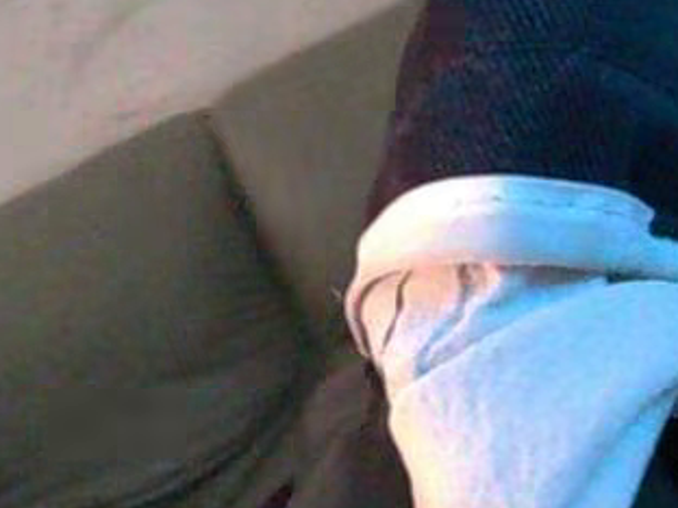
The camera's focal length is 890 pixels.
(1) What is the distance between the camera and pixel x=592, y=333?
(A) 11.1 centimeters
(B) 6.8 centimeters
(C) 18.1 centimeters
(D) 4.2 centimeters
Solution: (B) 6.8 centimeters
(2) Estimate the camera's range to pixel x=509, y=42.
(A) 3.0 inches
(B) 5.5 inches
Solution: (A) 3.0 inches
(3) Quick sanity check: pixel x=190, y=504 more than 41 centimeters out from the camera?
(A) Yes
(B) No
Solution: (A) Yes
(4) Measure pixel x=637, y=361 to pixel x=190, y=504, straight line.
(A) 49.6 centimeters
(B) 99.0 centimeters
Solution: (B) 99.0 centimeters
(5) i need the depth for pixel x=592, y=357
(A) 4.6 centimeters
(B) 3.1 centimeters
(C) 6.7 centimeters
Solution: (C) 6.7 centimeters
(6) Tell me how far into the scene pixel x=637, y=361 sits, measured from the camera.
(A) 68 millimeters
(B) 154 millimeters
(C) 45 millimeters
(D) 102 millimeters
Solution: (A) 68 millimeters
